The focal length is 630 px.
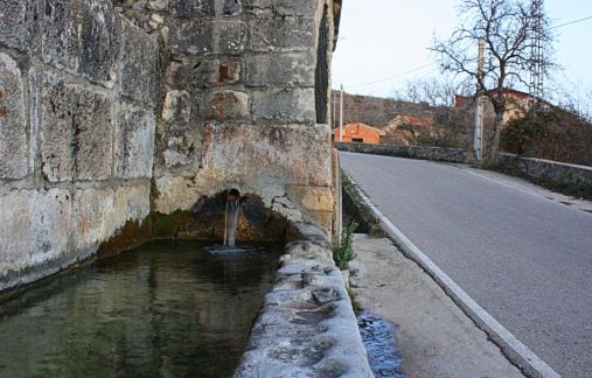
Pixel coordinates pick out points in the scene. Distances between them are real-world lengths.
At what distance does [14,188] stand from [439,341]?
2.89m

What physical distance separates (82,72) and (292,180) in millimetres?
1851

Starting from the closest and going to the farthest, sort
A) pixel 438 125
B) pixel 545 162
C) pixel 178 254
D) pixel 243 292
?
pixel 243 292 < pixel 178 254 < pixel 545 162 < pixel 438 125

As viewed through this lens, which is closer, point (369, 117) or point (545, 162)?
point (545, 162)

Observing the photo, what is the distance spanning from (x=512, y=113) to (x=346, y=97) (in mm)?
50197

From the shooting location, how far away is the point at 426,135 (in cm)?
3682

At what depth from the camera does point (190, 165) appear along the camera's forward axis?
4.78 m

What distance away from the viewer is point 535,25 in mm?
22600

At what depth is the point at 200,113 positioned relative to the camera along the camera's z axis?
4.79 m

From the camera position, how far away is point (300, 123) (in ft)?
15.5

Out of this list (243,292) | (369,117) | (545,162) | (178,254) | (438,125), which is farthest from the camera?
(369,117)

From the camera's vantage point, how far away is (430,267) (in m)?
7.00

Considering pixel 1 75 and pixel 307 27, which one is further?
pixel 307 27

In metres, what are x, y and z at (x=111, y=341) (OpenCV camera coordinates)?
(-0.68, 0.56, 2.33)

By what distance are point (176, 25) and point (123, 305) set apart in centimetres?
265

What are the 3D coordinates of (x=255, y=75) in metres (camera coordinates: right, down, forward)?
(-0.31, -0.87, 4.74)

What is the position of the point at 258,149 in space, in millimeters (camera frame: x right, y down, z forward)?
(-282, -296, 4730)

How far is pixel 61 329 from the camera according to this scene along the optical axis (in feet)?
7.91

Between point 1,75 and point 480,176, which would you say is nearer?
point 1,75

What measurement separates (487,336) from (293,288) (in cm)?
223

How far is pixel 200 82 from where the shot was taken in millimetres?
4784

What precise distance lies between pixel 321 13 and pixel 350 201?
7285mm

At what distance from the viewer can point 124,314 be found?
2692 mm
